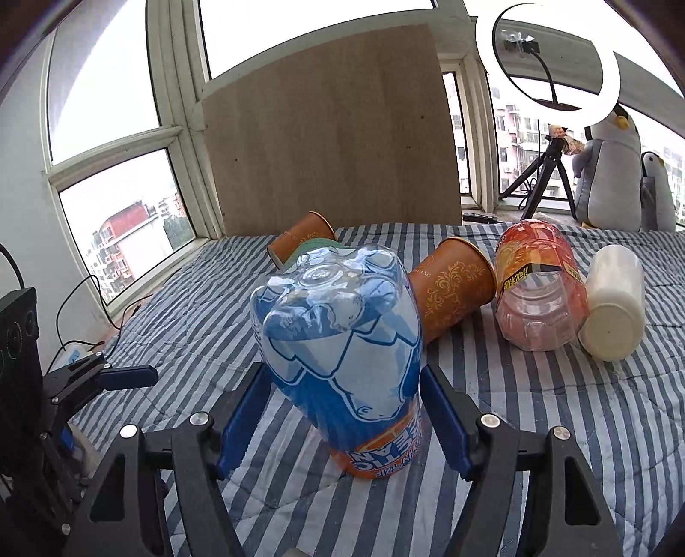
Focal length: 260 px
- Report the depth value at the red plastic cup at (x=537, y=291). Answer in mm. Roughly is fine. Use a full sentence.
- The camera's distance to the red plastic cup at (x=537, y=291) comes out to 152 millimetres.
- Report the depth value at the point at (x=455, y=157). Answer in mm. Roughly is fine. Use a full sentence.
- The camera's distance to the point at (x=455, y=157) comes out to 383 millimetres.
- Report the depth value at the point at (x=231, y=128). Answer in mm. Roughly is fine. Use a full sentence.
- The camera's distance to the point at (x=231, y=128) comes out to 484 millimetres.
